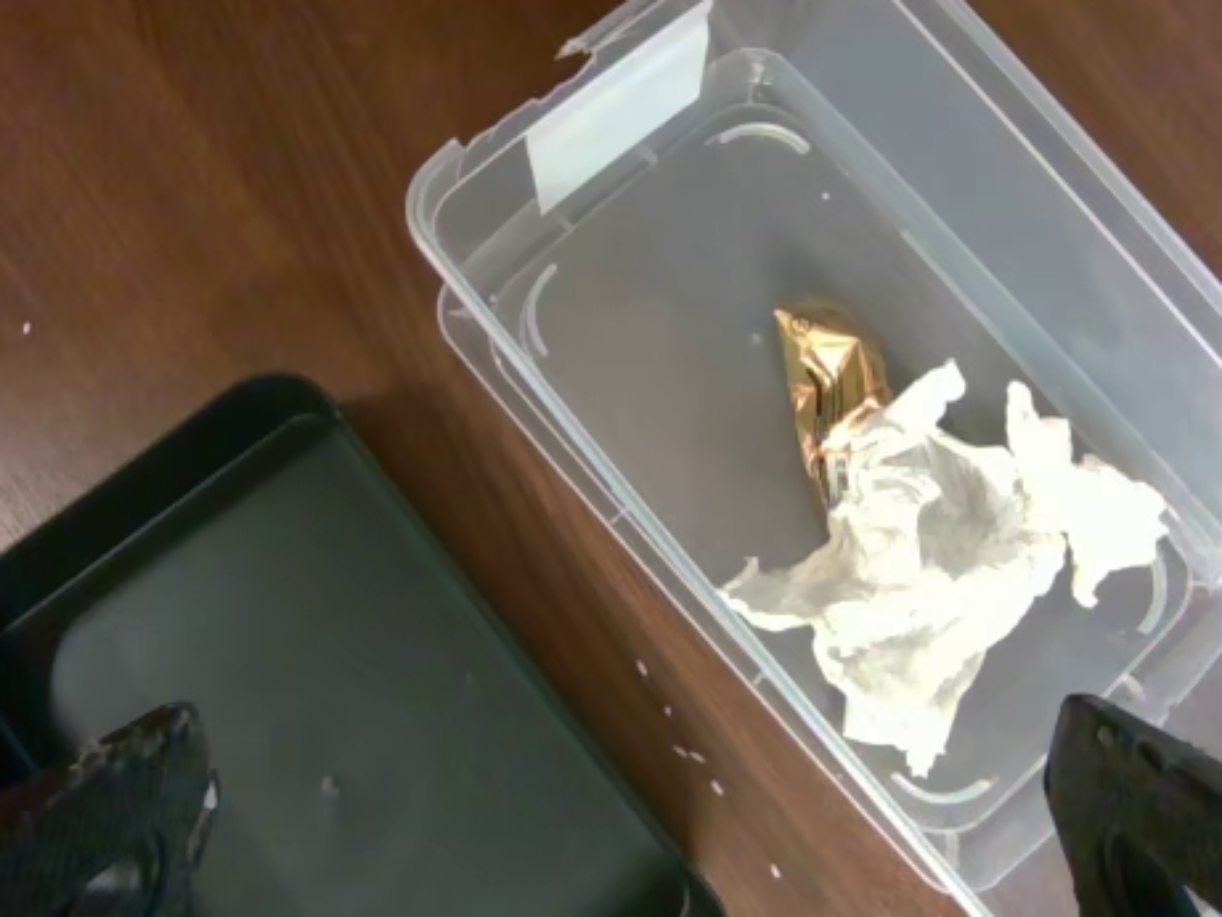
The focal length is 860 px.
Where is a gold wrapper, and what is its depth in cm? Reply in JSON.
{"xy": [833, 361], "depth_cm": 33.3}
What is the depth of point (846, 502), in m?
0.314
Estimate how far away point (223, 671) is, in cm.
33.2
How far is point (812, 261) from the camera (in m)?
0.370
